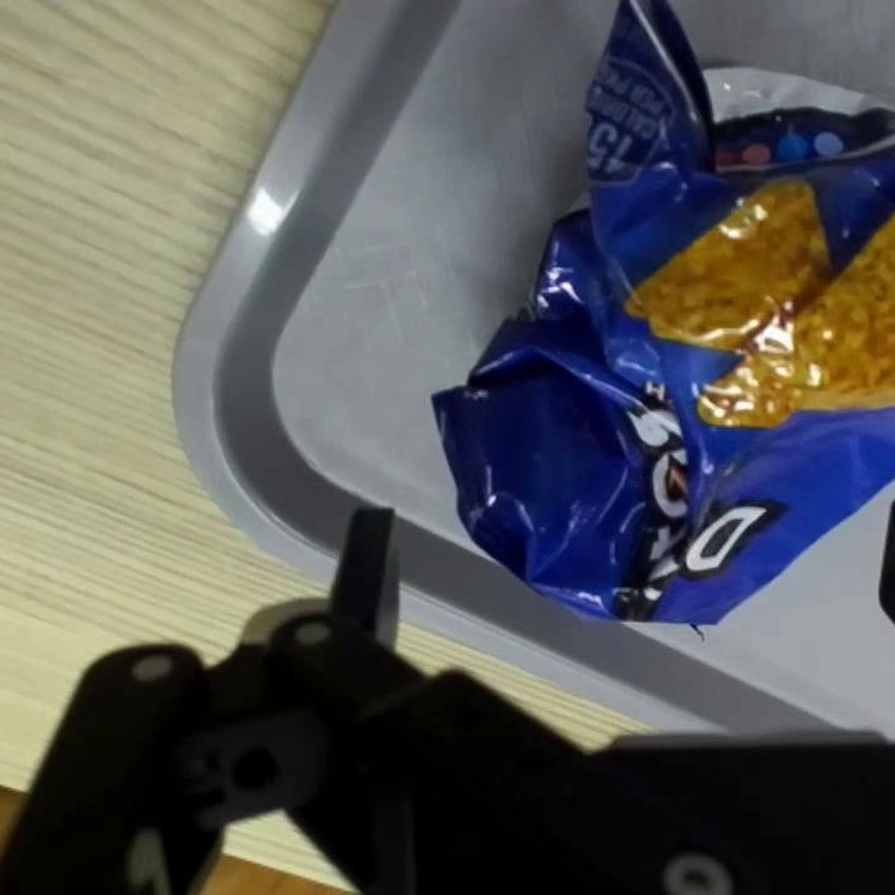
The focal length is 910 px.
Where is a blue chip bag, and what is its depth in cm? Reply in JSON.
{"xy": [829, 277], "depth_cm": 14.9}
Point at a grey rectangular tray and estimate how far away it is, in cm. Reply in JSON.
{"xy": [420, 172], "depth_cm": 19.8}
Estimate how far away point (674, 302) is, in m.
0.149
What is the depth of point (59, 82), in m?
0.193
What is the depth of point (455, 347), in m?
0.221
